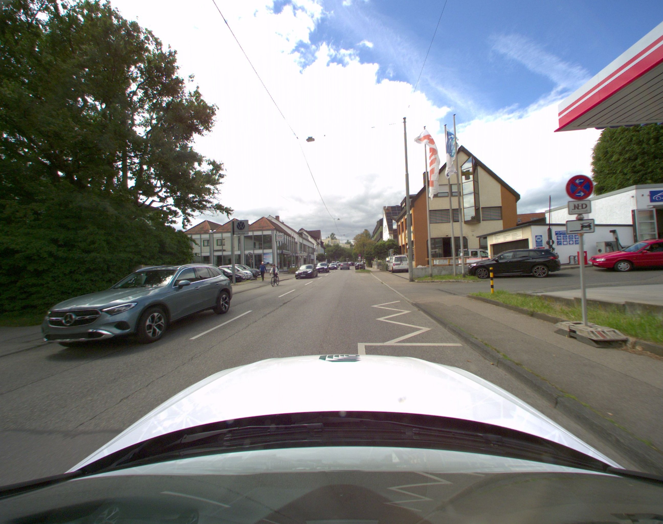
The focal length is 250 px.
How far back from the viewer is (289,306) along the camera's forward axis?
881 cm

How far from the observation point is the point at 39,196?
9.48 meters

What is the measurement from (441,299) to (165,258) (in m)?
12.1

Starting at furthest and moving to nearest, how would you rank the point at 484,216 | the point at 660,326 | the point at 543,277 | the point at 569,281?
the point at 484,216, the point at 543,277, the point at 569,281, the point at 660,326

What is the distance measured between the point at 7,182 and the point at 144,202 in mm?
4326

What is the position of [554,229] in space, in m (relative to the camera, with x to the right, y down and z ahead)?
(14.21, -1.97, 16.16)

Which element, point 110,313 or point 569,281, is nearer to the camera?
point 110,313

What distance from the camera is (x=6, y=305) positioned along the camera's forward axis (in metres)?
7.97

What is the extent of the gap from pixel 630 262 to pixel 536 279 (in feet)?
15.1

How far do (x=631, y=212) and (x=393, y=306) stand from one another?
19.1 metres

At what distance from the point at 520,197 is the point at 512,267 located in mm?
17901

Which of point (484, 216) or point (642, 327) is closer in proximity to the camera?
point (642, 327)

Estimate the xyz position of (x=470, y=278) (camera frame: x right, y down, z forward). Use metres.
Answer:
(7.74, 1.02, 14.31)

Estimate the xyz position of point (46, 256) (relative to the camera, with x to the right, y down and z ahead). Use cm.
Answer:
(-877, -12, 752)

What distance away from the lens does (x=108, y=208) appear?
8368 millimetres

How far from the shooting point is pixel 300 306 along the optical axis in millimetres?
8843

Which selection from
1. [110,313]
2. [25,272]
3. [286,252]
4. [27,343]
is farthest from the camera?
[286,252]

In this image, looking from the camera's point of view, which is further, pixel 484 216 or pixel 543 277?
pixel 484 216

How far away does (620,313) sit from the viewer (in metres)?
4.44

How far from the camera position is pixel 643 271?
38.2ft

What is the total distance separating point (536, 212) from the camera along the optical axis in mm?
70390

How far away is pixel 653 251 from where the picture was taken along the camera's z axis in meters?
11.7

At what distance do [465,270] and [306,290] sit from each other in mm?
10903
